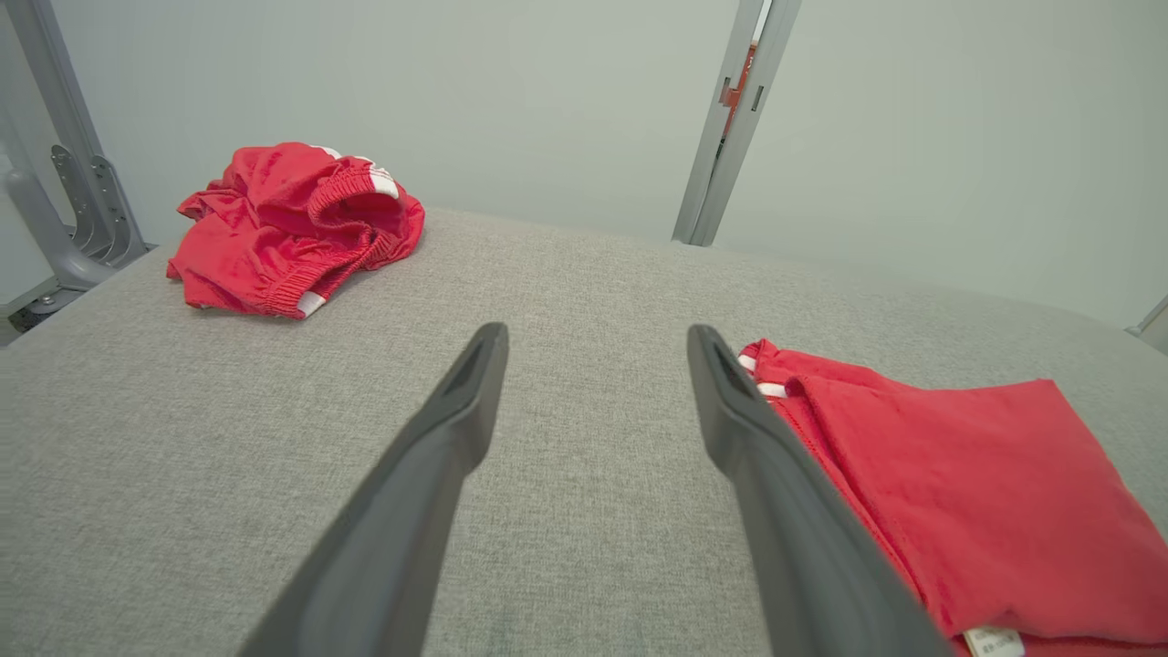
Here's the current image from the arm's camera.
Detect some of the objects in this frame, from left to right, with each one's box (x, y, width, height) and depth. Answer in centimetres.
folded red shorts: [167, 142, 257, 177]; 31.0 cm
folded red shorts: [739, 340, 429, 316]; 19.2 cm

